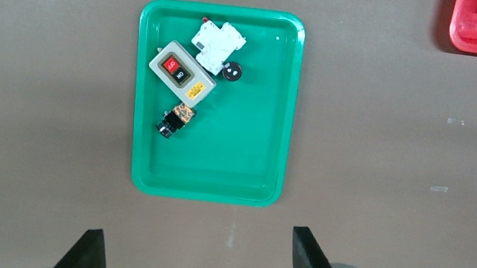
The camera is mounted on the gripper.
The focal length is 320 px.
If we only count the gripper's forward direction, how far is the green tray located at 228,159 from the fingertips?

Approx. 405 mm

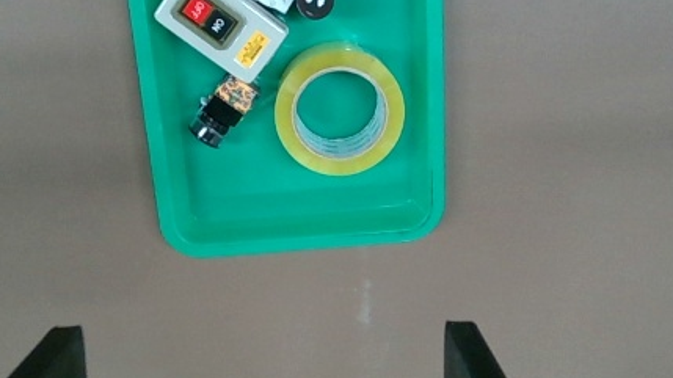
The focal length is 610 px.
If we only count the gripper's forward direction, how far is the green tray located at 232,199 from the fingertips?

Approx. 416 mm

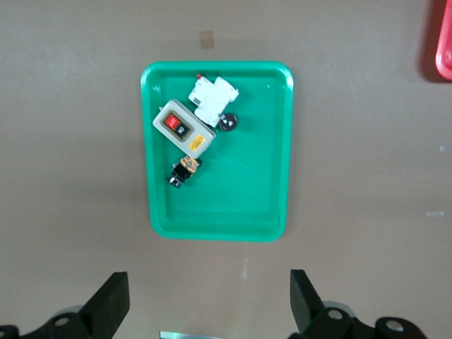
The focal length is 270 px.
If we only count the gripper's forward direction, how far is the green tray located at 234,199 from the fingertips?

Approx. 380 mm

